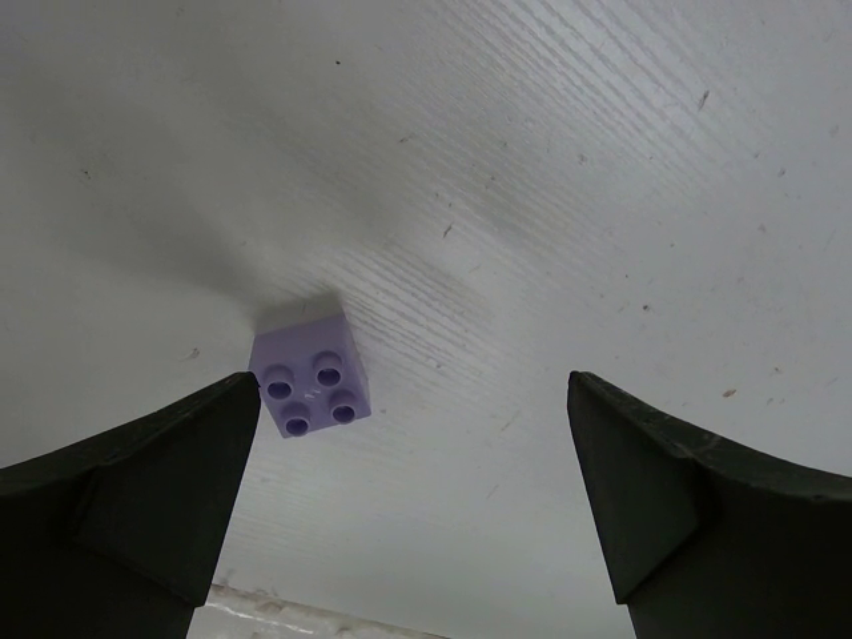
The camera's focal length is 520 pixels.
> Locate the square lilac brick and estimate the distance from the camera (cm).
(309, 386), 16.5 centimeters
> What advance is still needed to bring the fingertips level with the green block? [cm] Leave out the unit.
not in this picture
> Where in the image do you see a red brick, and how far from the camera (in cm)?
not in frame
